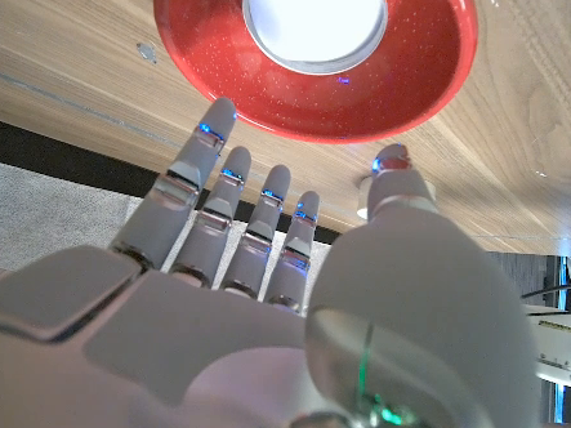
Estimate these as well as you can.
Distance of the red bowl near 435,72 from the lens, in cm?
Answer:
16.3 cm
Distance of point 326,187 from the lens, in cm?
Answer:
55.2 cm
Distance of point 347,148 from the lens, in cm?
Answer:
37.0 cm
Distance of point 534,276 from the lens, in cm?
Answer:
172.8 cm
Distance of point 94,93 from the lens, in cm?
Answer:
35.6 cm
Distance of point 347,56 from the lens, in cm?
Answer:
17.2 cm
